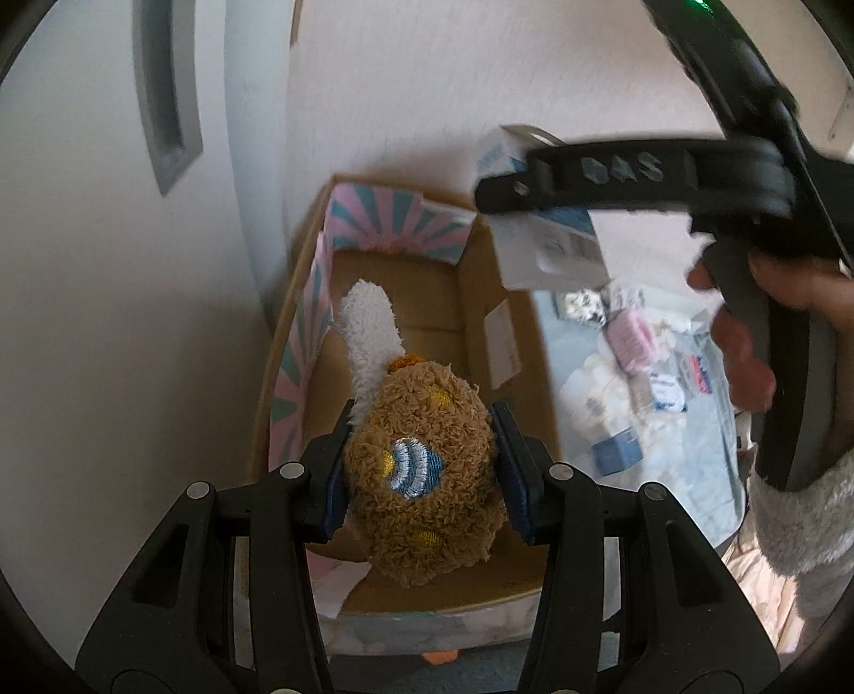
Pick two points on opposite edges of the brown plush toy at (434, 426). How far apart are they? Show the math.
Physical span ~ 4.3 cm
Edge pixels: (350, 438), (489, 419)
Span in the image = sqrt((489 - 350)**2 + (438 - 419)**2) = 140 px
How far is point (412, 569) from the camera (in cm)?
8.4
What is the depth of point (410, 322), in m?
0.317
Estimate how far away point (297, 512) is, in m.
0.070
